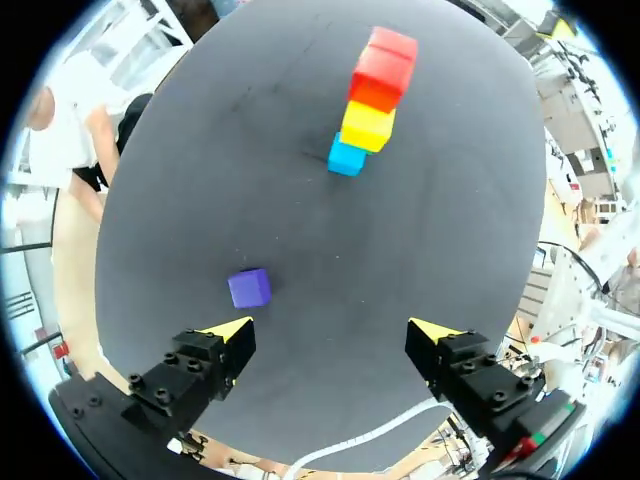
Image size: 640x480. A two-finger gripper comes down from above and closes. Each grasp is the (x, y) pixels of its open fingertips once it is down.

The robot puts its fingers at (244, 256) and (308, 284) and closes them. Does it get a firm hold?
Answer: No

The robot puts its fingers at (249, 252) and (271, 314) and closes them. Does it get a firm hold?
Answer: Yes

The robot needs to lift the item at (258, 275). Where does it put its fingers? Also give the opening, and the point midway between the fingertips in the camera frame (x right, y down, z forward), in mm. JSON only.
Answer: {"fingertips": [[246, 254], [262, 314]], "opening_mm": 63, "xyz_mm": [-75, 41, 198]}

